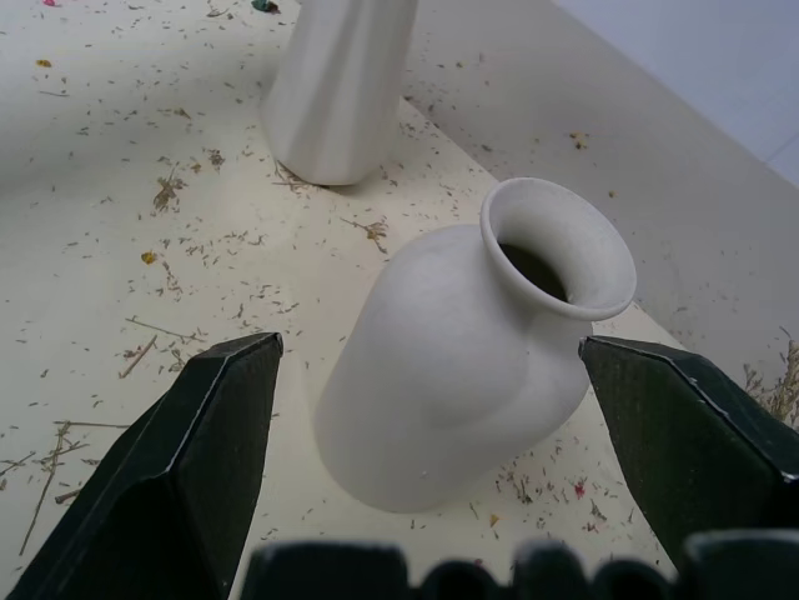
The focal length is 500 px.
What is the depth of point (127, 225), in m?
0.24
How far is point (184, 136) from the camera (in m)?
0.29
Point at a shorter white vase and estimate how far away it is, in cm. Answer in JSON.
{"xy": [467, 363], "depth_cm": 12.7}
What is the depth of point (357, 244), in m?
0.28
